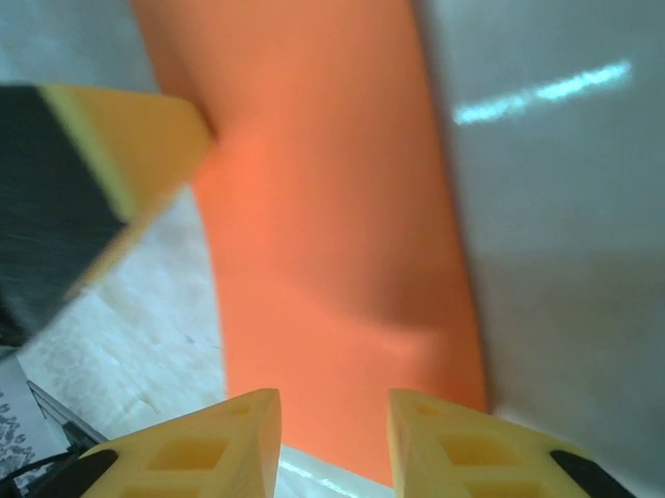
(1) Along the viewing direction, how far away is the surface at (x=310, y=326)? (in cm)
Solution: Around 12cm.
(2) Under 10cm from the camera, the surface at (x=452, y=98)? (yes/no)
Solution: Yes.
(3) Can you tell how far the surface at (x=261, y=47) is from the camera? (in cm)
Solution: Around 10cm.
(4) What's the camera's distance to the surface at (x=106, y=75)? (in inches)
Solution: Around 6in.
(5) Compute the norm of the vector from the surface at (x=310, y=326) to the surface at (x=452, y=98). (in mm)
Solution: Around 75mm.
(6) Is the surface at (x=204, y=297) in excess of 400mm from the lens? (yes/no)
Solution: No.
